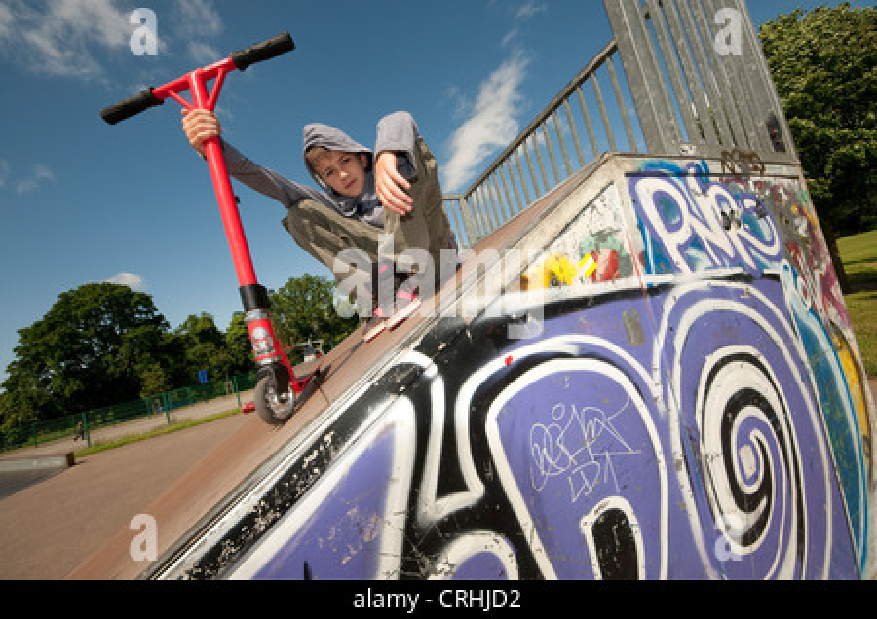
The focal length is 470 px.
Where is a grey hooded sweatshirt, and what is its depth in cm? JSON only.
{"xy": [334, 139], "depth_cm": 119.2}
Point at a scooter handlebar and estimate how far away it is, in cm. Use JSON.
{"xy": [234, 57], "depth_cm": 118.3}
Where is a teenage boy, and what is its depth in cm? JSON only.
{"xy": [359, 207], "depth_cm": 126.2}
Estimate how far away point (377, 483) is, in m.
0.71
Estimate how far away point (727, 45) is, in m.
1.36
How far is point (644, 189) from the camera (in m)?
1.00
